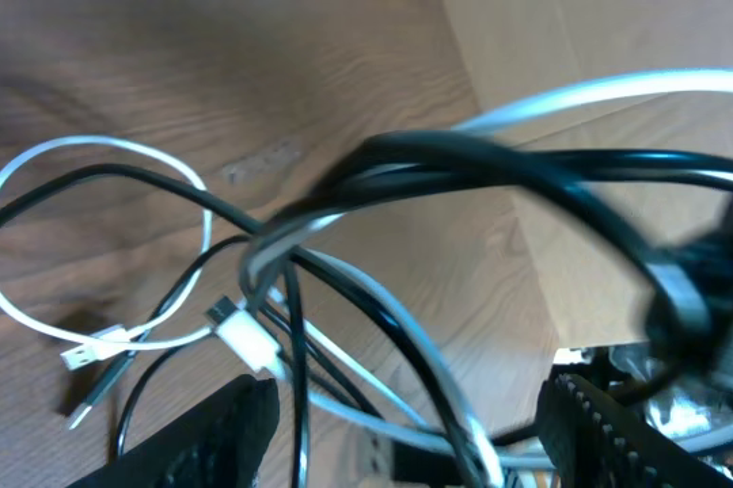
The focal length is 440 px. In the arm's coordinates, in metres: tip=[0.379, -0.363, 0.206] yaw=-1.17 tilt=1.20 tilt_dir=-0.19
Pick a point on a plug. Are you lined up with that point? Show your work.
Plug: pixel (88, 353)
Going straight down, the gripper lands at: (39, 419)
Gap right in the image ≈ 0.011 m
Gap up in the image ≈ 0.032 m
Image right, in the arm's axes = (cos(yaw), sin(yaw)) = (cos(-1.17), sin(-1.17)) = (0.390, -0.921)
Image up, in the arm's axes = (-sin(yaw), cos(yaw)) = (0.921, 0.390)
Move = gap right × image right + gap up × image up = 0.011 × (0.390, -0.921) + 0.032 × (0.921, 0.390) = (0.034, 0.002) m
Target = tip + move = (0.379, -0.363) + (0.034, 0.002) = (0.413, -0.361) m
Distance to move = √(0.034² + 0.002²) = 0.034 m
Lined up (within 0.02 m)? 0.034 ≥ 0.02, so no
